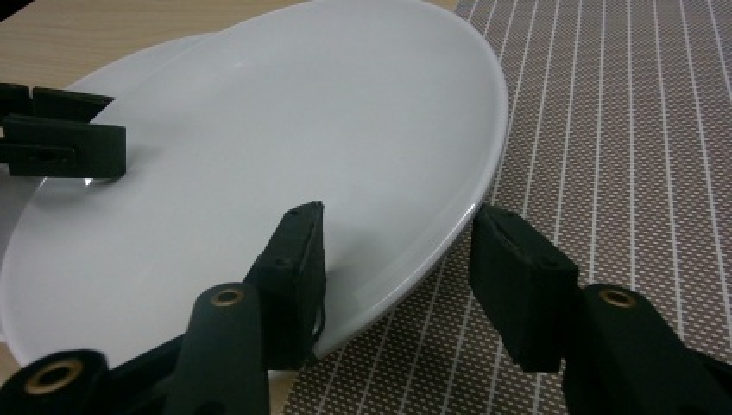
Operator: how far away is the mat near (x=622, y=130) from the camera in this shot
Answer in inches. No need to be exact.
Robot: 7 inches
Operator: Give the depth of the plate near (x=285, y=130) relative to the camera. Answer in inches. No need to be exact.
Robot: 7 inches
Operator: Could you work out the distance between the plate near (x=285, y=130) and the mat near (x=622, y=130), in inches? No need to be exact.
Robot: 6 inches
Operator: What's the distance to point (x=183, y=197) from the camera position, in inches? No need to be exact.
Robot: 7 inches
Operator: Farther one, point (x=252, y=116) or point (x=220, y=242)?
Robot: point (x=252, y=116)
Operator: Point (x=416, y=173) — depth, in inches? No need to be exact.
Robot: 5 inches
